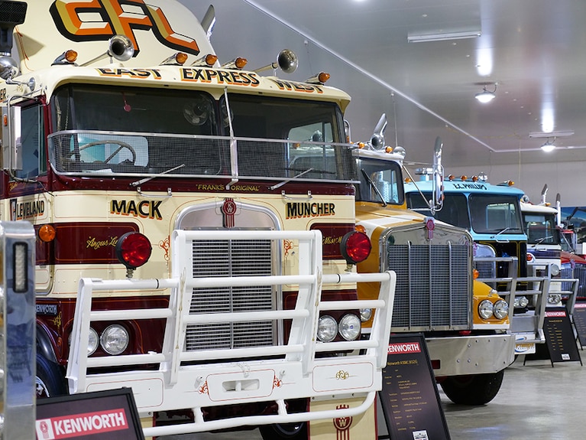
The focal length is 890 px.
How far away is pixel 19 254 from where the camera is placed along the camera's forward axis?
2.28 m

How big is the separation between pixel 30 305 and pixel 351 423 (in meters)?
4.09

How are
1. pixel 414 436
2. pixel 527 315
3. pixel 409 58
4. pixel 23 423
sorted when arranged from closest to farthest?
pixel 23 423 < pixel 414 436 < pixel 527 315 < pixel 409 58

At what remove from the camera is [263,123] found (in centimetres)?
630

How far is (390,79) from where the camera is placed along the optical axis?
676 inches

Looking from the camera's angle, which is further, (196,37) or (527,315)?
(527,315)

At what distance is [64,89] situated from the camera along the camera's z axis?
221 inches

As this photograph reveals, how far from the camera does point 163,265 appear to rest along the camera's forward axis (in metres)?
5.56

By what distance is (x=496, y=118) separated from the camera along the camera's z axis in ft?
71.3

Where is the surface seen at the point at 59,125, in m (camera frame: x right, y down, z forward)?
(-1.46, -0.59, 5.57)

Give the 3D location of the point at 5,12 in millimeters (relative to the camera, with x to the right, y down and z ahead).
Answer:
(-1748, -1260, 5420)

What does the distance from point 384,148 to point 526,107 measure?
11.3m

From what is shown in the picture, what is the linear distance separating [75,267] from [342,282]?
1.68 meters

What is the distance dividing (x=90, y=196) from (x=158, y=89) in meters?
0.92

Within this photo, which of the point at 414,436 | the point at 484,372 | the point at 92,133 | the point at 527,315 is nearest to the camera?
the point at 92,133

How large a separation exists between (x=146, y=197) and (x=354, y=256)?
1525mm

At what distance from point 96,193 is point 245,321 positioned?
1.20 meters

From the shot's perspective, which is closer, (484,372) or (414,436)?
(414,436)

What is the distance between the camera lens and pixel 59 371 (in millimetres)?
5329

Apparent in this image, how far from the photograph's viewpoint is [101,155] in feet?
18.2

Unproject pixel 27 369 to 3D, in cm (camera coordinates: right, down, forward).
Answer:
(-66, 37, 221)

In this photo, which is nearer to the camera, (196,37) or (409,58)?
(196,37)

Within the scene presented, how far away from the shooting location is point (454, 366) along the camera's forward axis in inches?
326
